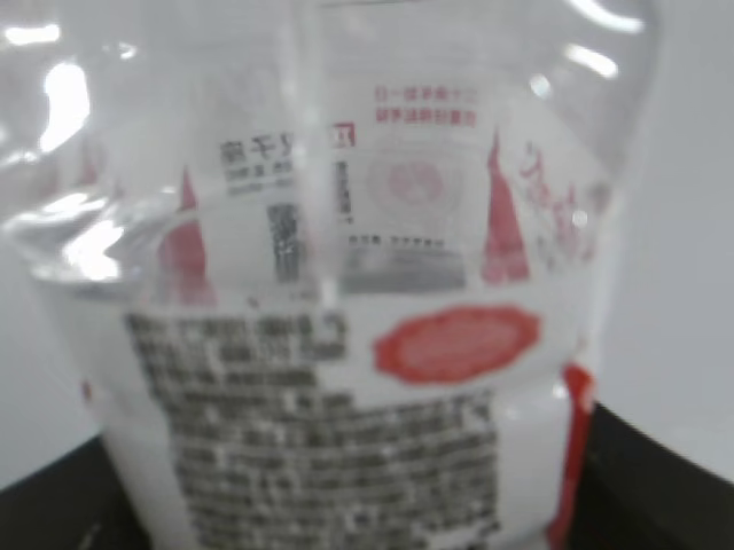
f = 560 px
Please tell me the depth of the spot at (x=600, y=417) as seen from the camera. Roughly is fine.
About 3 inches
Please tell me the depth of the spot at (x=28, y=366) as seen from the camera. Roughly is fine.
About 13 inches
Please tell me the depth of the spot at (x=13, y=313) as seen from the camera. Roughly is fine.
About 13 inches
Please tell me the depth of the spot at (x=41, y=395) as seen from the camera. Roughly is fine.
About 13 inches
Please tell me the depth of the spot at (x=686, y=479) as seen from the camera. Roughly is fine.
About 3 inches
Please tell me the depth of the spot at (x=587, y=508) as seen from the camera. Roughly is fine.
About 3 inches
